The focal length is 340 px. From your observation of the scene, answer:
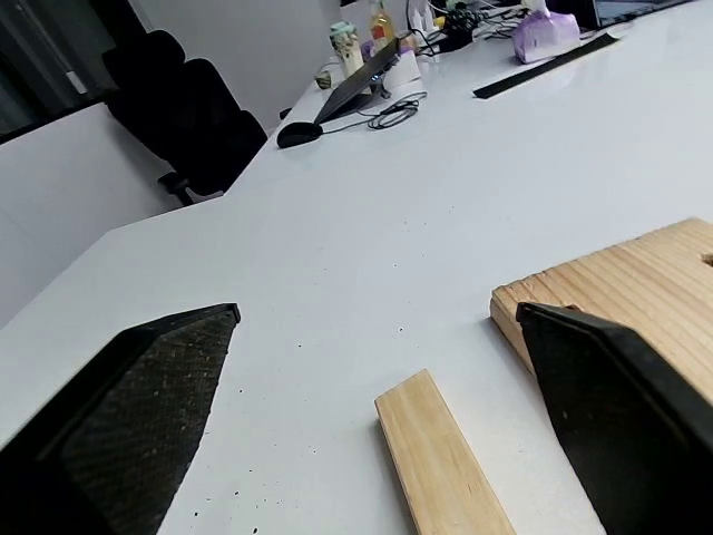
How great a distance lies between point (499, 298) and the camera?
21.2cm

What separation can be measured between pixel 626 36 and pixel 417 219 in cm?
65.4

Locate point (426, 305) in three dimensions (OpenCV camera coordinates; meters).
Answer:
(0.046, 0.013, 0.262)

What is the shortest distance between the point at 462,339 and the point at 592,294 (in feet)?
0.26

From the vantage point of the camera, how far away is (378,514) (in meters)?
0.16

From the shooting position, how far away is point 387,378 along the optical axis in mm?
222

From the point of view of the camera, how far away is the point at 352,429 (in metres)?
0.20

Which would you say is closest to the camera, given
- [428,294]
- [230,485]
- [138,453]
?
[138,453]

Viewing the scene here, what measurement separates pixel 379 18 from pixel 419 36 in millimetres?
269

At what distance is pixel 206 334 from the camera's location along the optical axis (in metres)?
0.08

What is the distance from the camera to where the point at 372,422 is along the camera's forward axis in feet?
0.66

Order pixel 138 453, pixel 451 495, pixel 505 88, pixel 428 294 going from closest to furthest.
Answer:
1. pixel 138 453
2. pixel 451 495
3. pixel 428 294
4. pixel 505 88

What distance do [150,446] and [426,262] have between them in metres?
0.26

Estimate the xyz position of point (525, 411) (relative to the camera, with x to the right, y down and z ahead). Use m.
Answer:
(0.083, 0.064, 0.177)

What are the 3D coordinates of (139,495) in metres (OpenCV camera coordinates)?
(-0.040, 0.036, 0.059)

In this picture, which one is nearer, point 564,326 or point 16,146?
point 564,326

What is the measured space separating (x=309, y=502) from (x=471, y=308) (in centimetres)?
16.0

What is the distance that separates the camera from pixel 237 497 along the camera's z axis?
0.19 m

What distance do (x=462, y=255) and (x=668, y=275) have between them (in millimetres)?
138

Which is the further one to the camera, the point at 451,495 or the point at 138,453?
the point at 451,495

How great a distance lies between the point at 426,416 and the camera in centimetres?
17.5

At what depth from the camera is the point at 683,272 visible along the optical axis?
7.15 inches

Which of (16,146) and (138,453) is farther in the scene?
(16,146)
